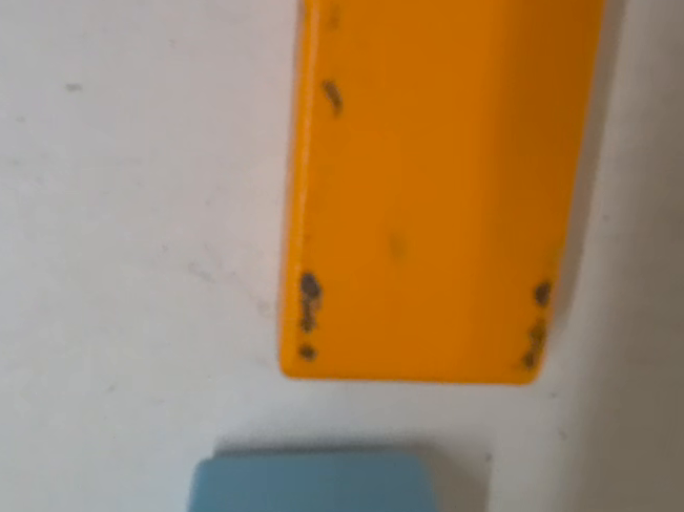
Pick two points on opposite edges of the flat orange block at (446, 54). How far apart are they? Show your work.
Real span ≈ 3.0 cm
Edge pixels: (299, 36), (594, 73)
Apparent span = √((594 − 299)² + (73 − 36)²) = 297 px
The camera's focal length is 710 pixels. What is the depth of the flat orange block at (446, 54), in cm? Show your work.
Depth = focal length × real span / apparent span = 710 × 3.0 / 297 = 7.2 cm
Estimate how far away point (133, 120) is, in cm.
7.9
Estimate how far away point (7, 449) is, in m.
0.089
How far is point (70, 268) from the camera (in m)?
0.083
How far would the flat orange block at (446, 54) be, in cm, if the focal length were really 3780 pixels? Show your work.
Depth = focal length × real span / apparent span = 3780 × 3.0 / 297 = 38.2 cm
